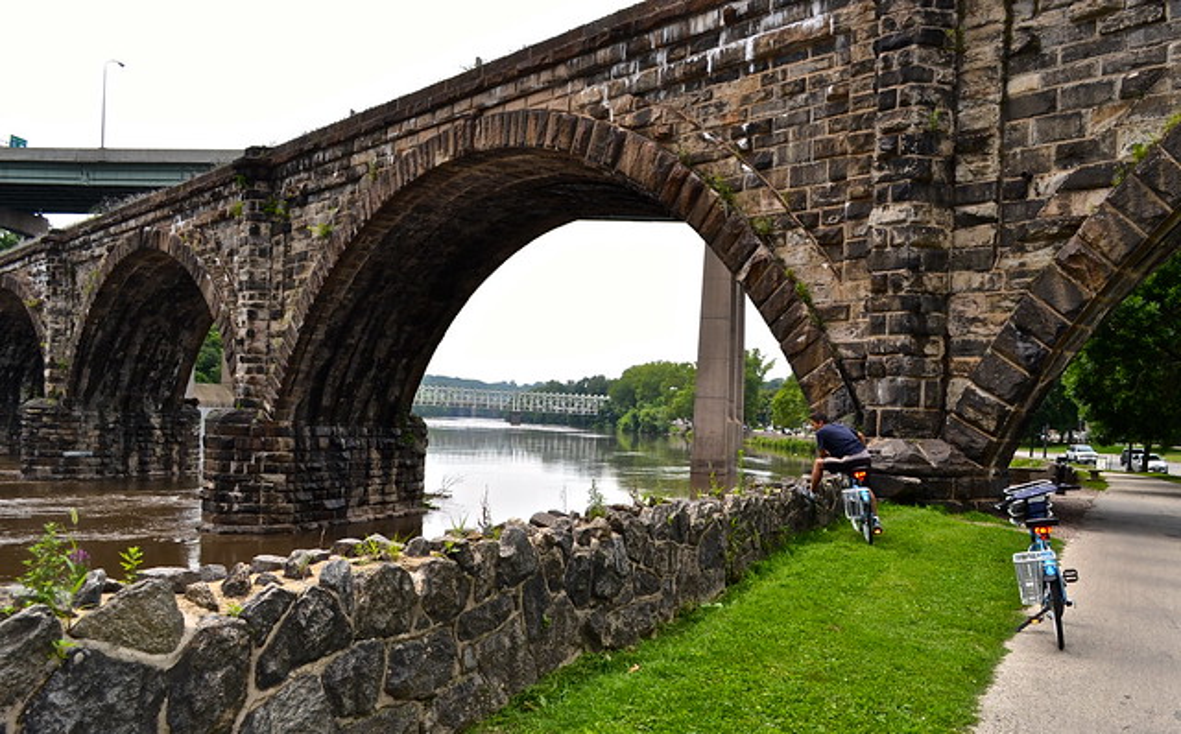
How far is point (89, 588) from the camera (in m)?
3.402
